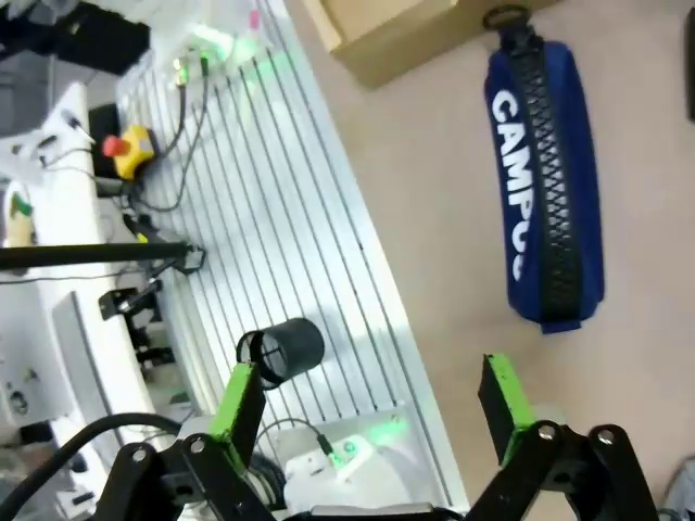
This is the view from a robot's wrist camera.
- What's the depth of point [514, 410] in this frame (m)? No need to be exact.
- 0.10 meters
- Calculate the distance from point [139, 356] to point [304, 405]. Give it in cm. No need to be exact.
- 32 centimeters
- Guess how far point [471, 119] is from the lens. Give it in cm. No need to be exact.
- 32 centimeters
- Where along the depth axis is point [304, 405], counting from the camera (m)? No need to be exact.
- 0.58 meters
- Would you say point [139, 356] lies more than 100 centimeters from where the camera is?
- no
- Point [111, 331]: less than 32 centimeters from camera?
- no
